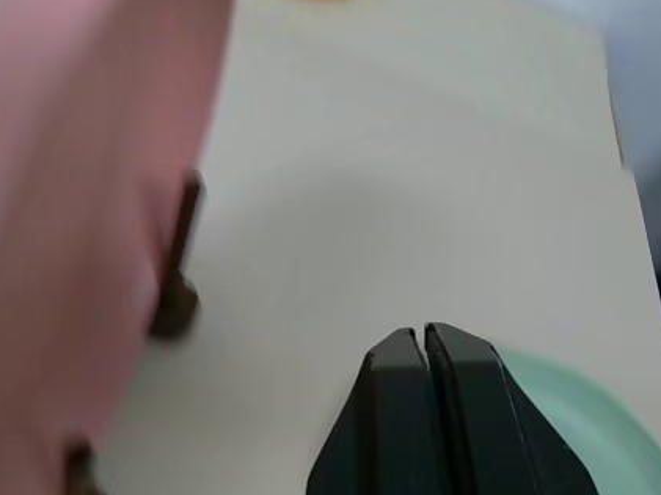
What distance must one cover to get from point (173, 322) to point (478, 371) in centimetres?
21.8

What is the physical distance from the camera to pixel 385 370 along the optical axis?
3.01 inches

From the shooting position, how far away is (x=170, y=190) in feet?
0.71

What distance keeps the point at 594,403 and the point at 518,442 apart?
0.29m

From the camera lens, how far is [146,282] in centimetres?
21.4

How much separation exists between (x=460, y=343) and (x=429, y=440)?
0.063 feet

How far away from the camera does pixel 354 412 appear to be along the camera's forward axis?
7.2 cm

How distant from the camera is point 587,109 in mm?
546

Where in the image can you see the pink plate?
[18, 297]

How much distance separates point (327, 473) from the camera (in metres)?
0.07

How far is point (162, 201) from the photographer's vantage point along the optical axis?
0.696 feet

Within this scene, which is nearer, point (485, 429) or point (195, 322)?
point (485, 429)

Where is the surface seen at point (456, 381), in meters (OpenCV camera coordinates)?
(0.015, 0.016, 0.073)

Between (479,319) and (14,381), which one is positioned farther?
(479,319)

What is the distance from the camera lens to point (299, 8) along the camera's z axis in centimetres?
46.5

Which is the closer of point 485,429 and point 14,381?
point 485,429

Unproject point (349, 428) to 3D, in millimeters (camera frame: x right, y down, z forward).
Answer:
(2, 21, 70)

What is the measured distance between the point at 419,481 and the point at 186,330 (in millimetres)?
232
